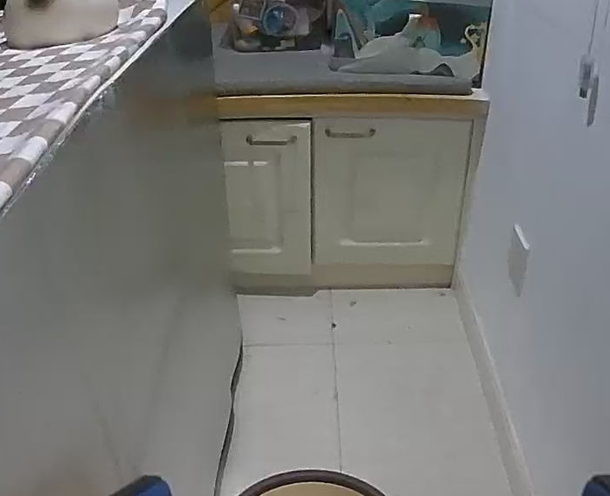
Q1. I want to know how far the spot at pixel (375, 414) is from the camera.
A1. 48.6 in.

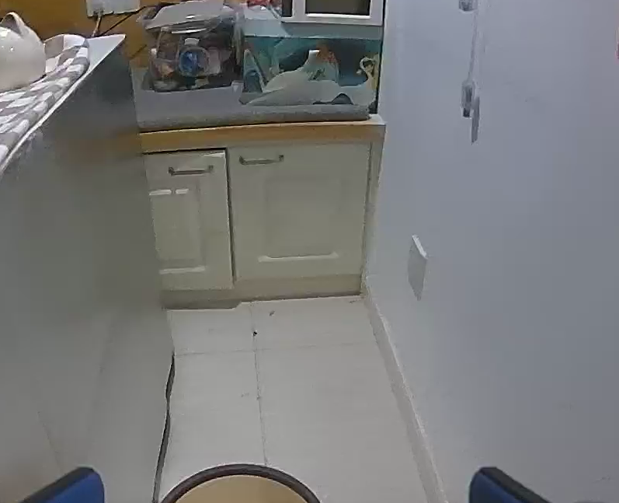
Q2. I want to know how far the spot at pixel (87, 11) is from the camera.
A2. 64.2 in.

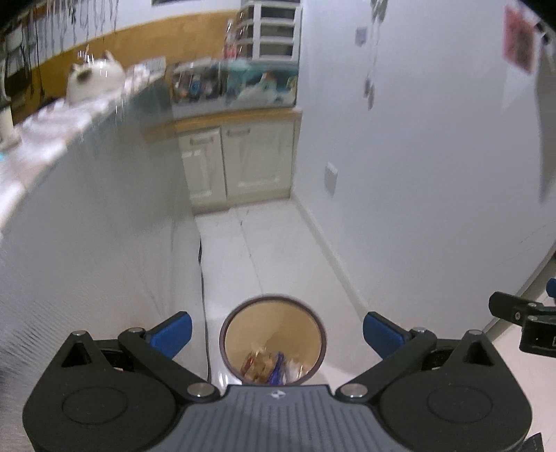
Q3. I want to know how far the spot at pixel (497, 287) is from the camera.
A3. 13.8 in.

